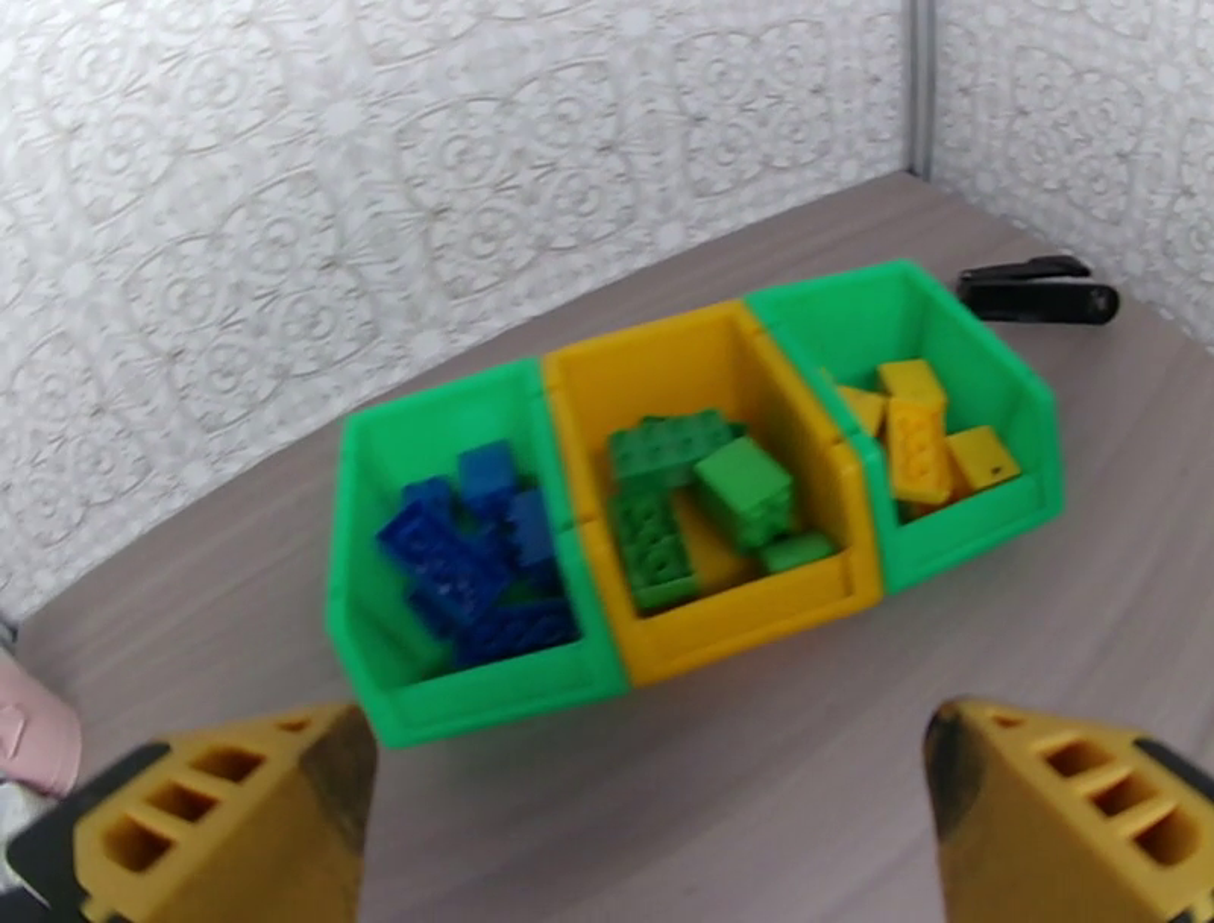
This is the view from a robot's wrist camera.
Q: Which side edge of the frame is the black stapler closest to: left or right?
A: Right
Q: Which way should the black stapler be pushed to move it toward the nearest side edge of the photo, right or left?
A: Right
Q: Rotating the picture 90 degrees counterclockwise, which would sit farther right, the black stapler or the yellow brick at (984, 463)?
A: The yellow brick
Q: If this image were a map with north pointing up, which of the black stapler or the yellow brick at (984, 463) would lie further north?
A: The black stapler
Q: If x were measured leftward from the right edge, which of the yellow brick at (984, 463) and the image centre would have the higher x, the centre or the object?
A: The centre
